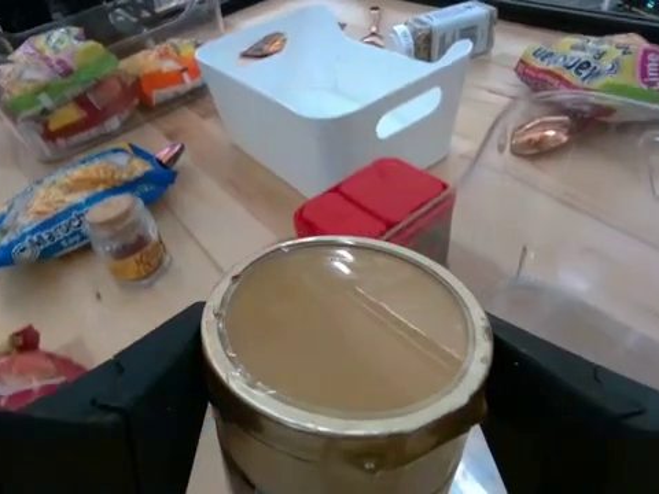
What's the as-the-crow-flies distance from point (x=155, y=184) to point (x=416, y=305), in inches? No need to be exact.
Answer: About 12in apart.
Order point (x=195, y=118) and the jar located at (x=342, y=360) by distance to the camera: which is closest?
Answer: Looks like the jar located at (x=342, y=360).
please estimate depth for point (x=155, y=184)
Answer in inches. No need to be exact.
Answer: Its depth is about 13in.
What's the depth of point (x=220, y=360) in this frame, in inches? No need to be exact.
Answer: The depth is 3in.
